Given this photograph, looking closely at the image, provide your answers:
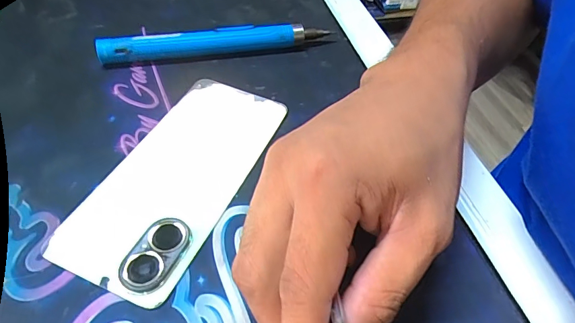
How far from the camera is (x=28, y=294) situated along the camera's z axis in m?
0.19

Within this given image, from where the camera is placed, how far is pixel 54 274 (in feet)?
0.66

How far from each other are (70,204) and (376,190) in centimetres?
17.5

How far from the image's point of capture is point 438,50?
0.21 meters

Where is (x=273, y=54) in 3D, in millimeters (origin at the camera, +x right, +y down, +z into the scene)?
(-11, -89, 333)

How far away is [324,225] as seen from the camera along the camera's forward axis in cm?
14.6

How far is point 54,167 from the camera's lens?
24.5cm

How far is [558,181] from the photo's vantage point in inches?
7.31

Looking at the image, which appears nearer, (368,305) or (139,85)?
(368,305)

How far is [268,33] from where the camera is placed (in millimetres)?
327

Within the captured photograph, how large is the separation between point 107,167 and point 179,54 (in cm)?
11.3

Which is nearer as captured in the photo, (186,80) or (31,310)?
(31,310)

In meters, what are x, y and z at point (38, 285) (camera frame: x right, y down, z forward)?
(-0.122, 0.061, 0.196)

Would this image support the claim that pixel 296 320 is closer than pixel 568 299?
Yes

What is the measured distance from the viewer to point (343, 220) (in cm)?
14.7

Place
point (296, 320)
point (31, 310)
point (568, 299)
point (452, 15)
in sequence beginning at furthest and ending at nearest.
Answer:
point (452, 15) → point (568, 299) → point (31, 310) → point (296, 320)

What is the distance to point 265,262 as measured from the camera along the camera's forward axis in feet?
0.52

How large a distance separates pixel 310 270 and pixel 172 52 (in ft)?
0.76

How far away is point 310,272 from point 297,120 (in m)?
0.16

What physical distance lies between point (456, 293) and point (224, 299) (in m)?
0.12

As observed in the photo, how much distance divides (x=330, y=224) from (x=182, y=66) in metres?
0.22

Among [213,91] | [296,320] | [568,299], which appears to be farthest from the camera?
[213,91]

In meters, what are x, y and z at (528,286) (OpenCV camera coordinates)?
(0.132, 0.069, 0.219)
